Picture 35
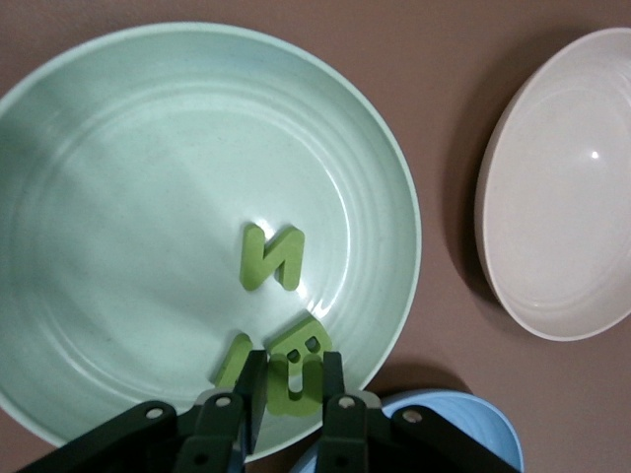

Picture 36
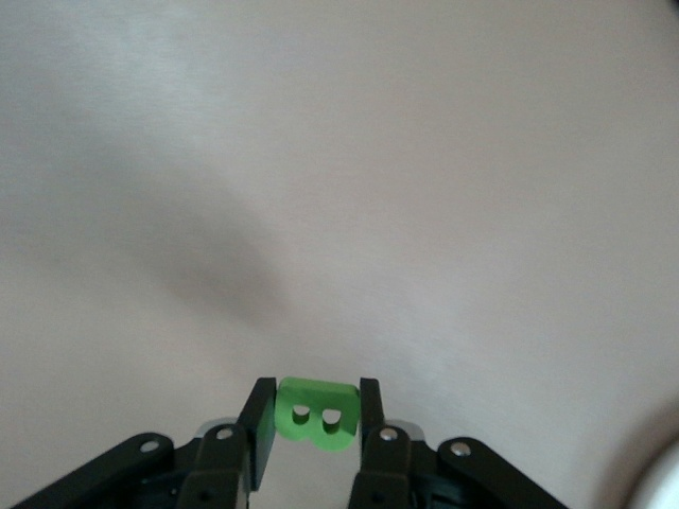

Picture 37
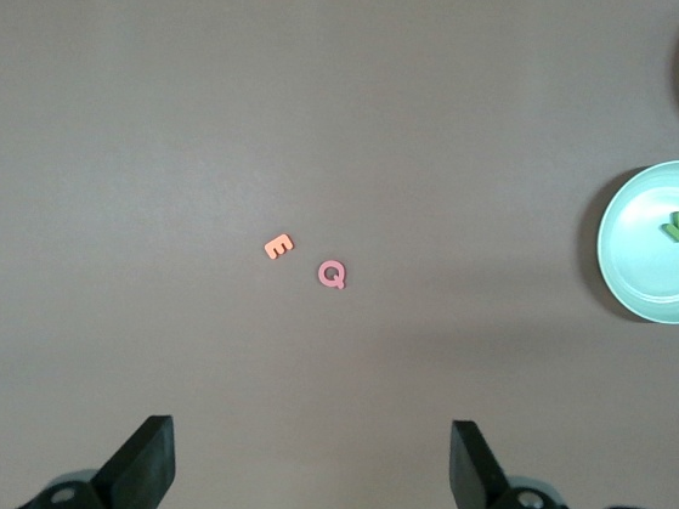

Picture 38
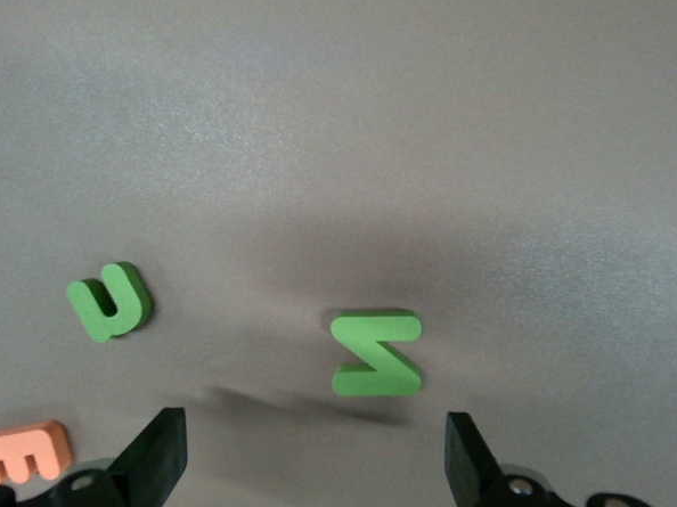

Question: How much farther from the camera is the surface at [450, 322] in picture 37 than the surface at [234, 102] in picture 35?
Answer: 42.3 centimeters.

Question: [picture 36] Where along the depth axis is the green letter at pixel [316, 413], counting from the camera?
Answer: 14.3 centimeters.

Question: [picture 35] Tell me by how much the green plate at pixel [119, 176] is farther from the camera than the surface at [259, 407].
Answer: 2.4 centimeters.

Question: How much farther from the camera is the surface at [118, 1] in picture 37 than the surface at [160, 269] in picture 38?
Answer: 41.5 centimeters.

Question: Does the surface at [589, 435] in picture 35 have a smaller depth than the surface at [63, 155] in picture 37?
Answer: Yes.

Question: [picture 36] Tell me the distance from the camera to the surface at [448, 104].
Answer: 23.3 centimeters.

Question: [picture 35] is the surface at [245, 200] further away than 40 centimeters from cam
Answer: No.

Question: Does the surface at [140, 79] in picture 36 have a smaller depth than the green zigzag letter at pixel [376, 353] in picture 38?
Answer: No.

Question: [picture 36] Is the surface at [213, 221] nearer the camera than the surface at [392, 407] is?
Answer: Yes.

